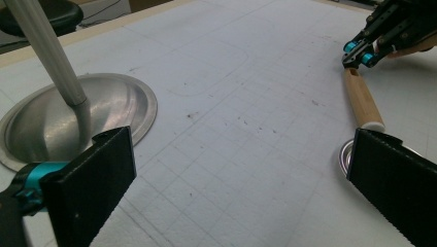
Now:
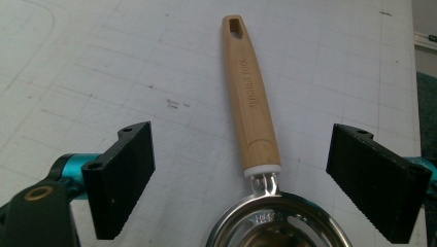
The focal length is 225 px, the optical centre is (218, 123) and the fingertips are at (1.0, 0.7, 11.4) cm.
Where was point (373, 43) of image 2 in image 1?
out of view
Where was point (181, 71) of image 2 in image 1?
[319, 90]
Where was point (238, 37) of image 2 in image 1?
[356, 75]
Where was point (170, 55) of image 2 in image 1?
[312, 82]
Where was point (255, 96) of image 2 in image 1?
[368, 96]
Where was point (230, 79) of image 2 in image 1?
[352, 93]
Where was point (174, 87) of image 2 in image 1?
[316, 96]
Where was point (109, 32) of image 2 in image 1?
[277, 66]
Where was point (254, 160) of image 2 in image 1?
[369, 120]
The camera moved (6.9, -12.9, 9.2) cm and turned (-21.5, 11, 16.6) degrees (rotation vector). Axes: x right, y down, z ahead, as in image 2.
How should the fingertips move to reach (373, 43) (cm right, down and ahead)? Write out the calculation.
Same point in image 1: out of view, so can't triangulate
Depth ≈ 17.8 cm
Right of the camera ≈ 12.4 cm
Down from the camera ≈ -6.4 cm
Offset = (right, down, depth) - fingertips = (12.4, -6.4, 17.8) - (1.0, 0.7, 11.4) = (11.4, -7.1, 6.4) cm
Between the fingers? no
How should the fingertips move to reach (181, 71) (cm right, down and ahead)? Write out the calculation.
Same point in image 1: (319, 90)
Lens distortion: small
Without the rotation = (319, 90) rotated by (21.5, -11, -16.6) degrees = (255, -25)
Parallax in y = -25 - 71 = -96 px
Pixels from centre = -25 - 123 = -148 px
Depth = (focal length × move down - pixels from centre × move ahead) / parallax = (225 × (-12.9) - (-148) × 9.2) / (-96) = (-2902.5 - (-1361.6)) / (-96) = -1540.9 / (-96) = 16.1 cm
Right of the camera = (x - centre x) × depth / focal length = (181 - 218) × 16.1 / 225 = -2.6 cm
Down from the camera = (y - centre y) × depth / focal length = (71 - 123) × 16.1 / 225 = -3.7 cm
Offset = (right, down, depth) - fingertips = (-2.6, -3.7, 16.1) - (1.0, 0.7, 11.4) = (-3.6, -4.4, 4.7) cm
Between the fingers? no
